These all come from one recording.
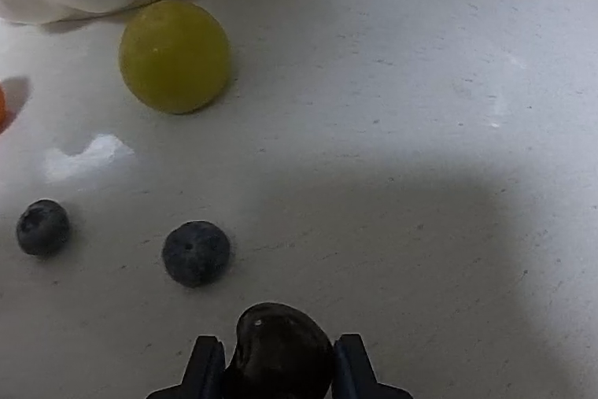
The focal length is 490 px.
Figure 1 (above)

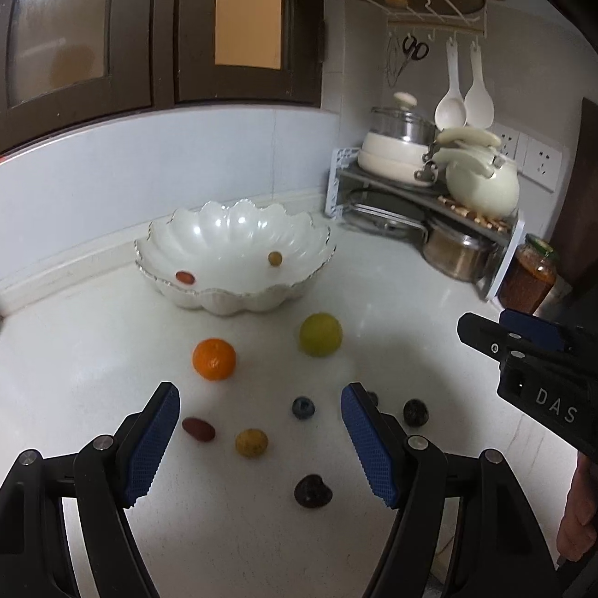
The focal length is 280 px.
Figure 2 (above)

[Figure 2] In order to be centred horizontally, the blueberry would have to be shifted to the left.
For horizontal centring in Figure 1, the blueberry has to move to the right.
